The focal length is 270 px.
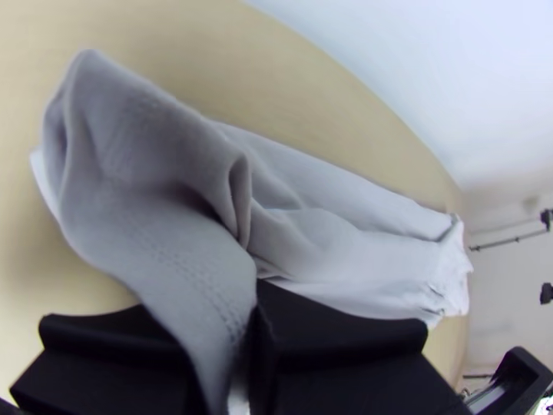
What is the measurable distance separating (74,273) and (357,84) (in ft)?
1.121

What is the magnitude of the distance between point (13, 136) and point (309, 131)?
0.198 m

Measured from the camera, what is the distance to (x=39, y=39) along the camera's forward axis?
0.079 m

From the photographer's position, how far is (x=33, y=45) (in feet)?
0.252

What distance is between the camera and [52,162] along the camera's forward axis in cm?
8.1

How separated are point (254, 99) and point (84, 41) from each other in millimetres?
119

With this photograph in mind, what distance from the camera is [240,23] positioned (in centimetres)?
18.6

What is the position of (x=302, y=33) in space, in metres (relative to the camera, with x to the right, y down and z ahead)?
(0.040, -0.212, 0.275)

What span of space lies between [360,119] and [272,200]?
0.175 metres

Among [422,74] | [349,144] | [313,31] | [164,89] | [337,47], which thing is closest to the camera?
[164,89]

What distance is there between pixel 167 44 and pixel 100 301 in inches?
6.05

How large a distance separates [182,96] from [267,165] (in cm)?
6.9

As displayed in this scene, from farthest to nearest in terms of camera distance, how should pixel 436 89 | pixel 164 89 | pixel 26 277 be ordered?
1. pixel 436 89
2. pixel 164 89
3. pixel 26 277

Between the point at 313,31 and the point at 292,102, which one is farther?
the point at 313,31

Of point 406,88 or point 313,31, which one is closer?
point 313,31

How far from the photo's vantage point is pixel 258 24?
20.1cm

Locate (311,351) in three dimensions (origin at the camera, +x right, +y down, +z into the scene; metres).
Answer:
(0.007, 0.023, 0.039)

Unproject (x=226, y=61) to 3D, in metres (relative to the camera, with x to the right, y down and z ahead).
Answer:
(-0.032, -0.103, 0.164)

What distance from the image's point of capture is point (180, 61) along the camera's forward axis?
5.49 inches

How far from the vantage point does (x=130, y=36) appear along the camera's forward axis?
11.9cm

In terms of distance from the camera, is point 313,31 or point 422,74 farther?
point 422,74

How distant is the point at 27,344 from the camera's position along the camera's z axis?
61mm

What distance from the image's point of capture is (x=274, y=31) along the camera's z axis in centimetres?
21.5
